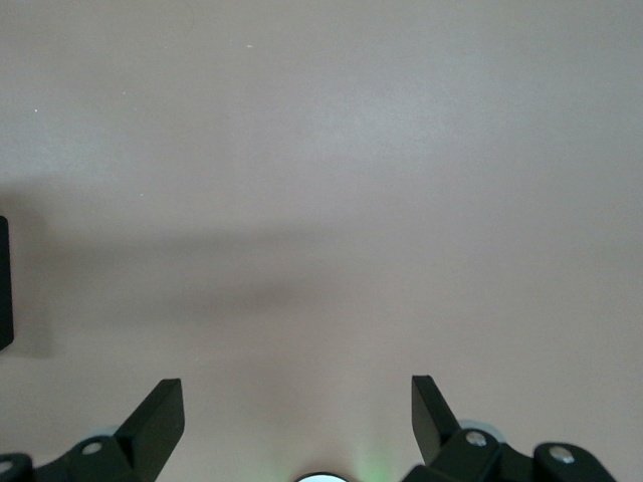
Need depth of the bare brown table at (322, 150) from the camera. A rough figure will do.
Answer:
Roughly 60 centimeters.
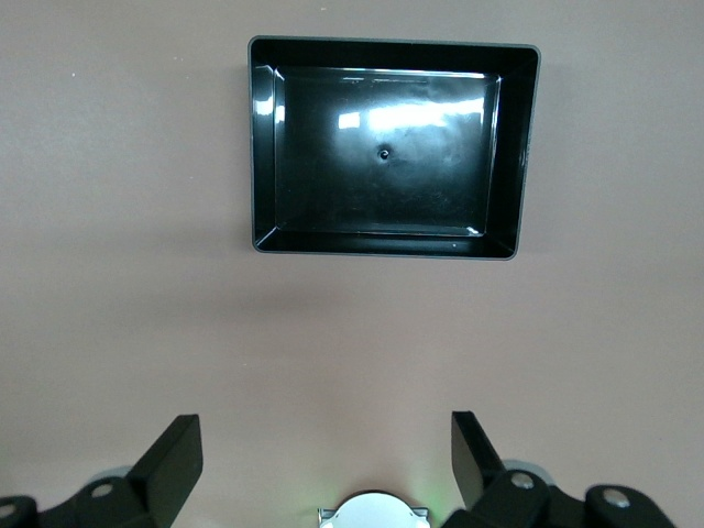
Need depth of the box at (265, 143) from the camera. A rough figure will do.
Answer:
Roughly 54 centimeters.
